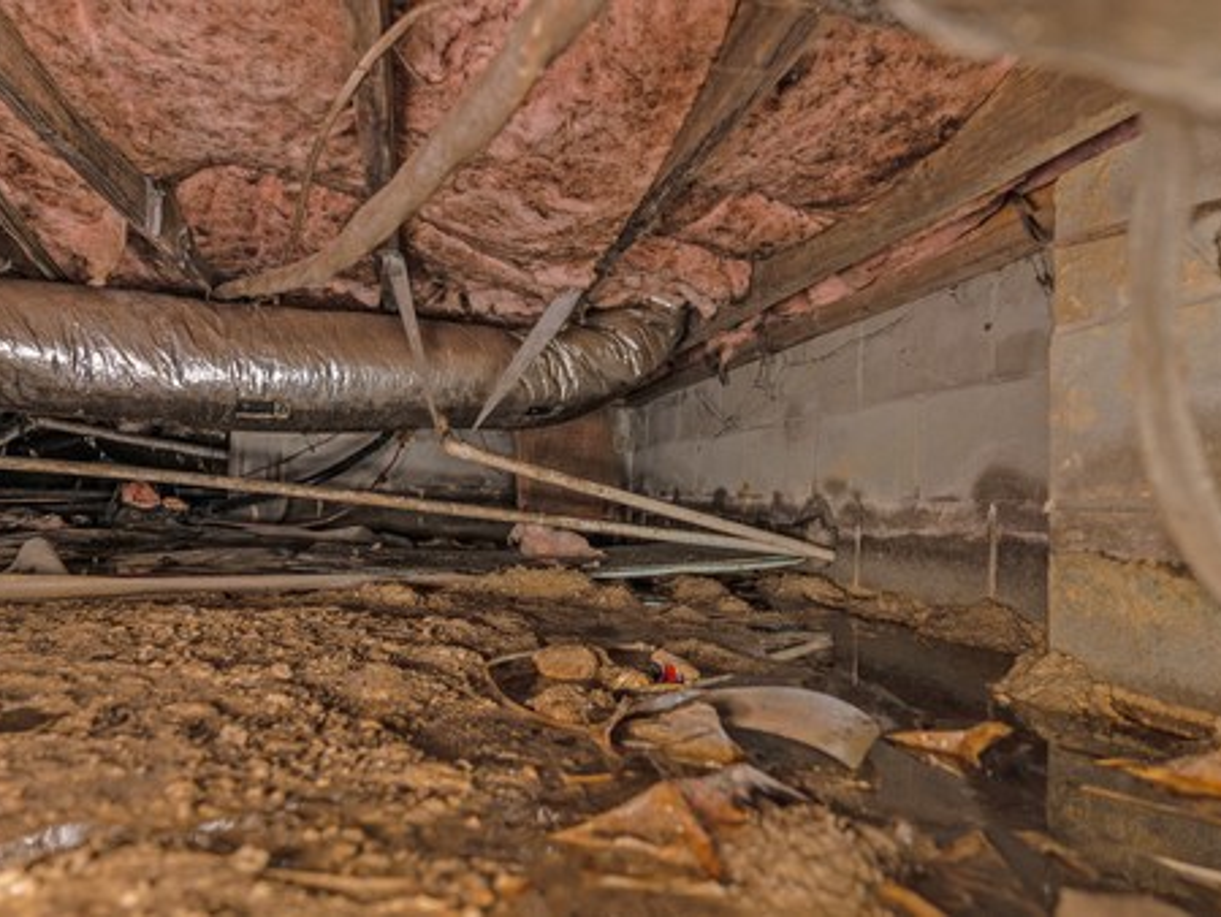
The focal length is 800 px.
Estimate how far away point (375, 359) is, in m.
2.02
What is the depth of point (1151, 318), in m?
0.63
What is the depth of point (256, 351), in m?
1.91
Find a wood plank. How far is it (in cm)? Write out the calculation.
Pixel: (945, 183)
Edges: (701, 335), (1102, 85)
Span in pixels = √((1102 - 701)² + (335 - 85)²) = 473 px
Physical span ≈ 81.1 cm
Distance = focal length · physical span / span in pixels = 800 · 81.1 / 473 = 137.2 cm
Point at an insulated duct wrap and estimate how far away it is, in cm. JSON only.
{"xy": [229, 362], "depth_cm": 189.4}
